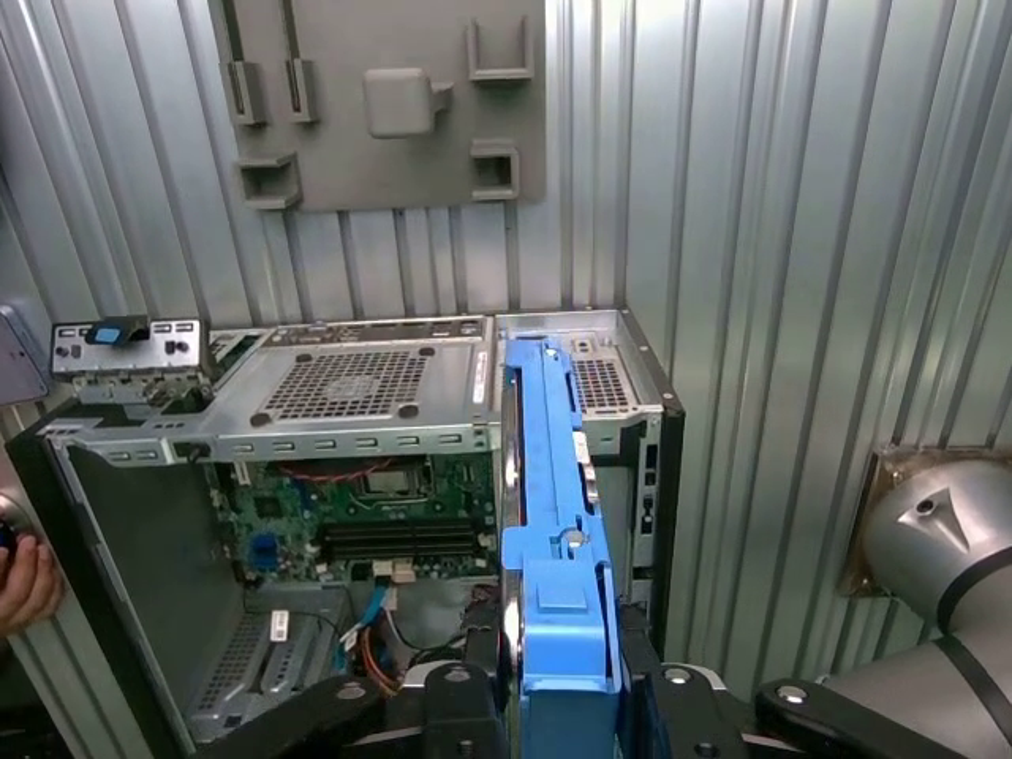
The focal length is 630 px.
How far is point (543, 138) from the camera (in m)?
0.417
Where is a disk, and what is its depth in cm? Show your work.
Position in the image: (555, 505)
Edge pixels: (499, 556), (607, 540)
Size in pixels = √((607 - 499)² + (556 - 540)²) = 109 px
True size ≈ 2.7 cm
Depth = focal length × true size / size in pixels = 630 × 2.7 / 109 = 15.6 cm
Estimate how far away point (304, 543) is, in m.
0.554
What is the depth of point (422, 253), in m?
0.458
